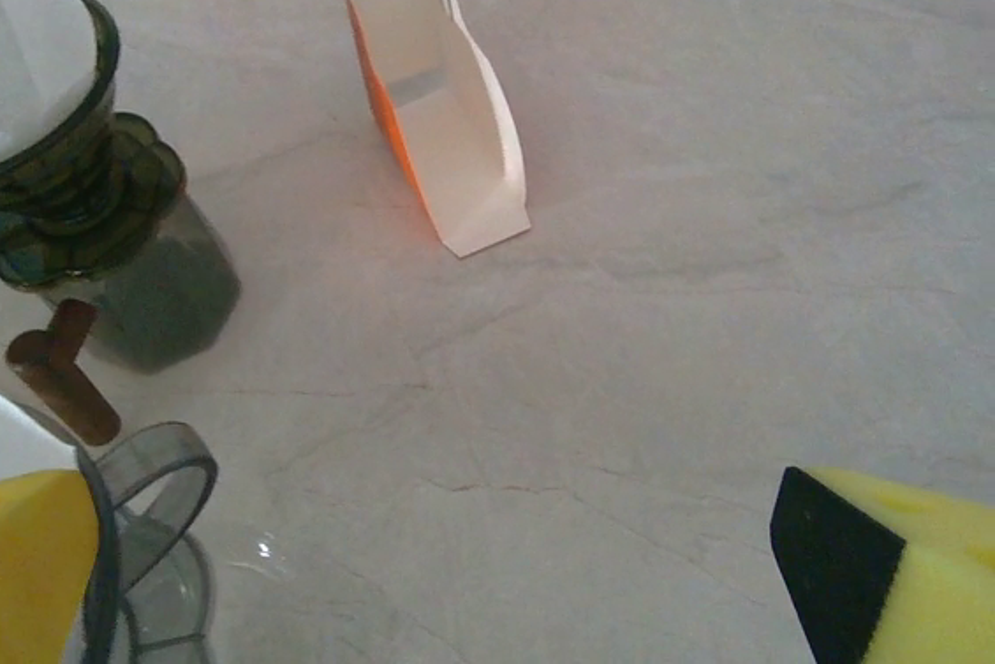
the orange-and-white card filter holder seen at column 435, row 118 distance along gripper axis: 36.8 cm
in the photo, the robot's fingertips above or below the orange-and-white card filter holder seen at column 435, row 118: below
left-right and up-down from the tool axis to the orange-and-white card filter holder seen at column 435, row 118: right by 0.5 cm, then down by 5.2 cm
